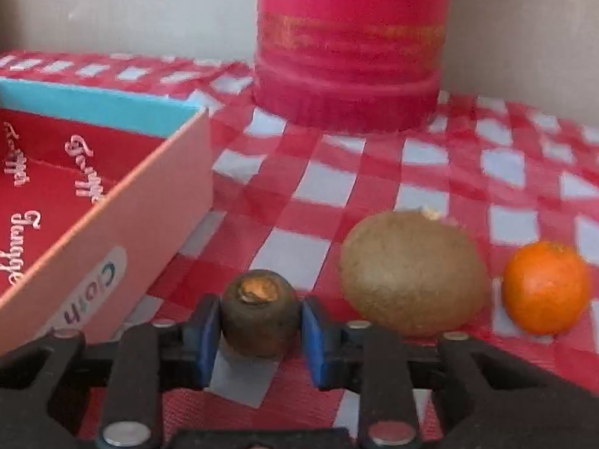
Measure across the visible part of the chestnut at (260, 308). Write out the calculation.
Real span ≈ 2.7 cm
Opposite edges: (258, 358), (262, 270)
Apparent span = √((262 - 258)² + (358 - 270)²) = 88 px
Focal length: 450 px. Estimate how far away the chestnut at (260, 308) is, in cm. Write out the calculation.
Depth = focal length · real span / apparent span = 450 · 2.7 / 88 = 13.8 cm
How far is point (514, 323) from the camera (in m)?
0.17
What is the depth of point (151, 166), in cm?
16.5
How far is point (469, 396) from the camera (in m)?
0.06
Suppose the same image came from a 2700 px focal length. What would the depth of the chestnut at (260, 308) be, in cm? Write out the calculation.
Depth = focal length · real span / apparent span = 2700 · 2.7 / 88 = 82.8 cm
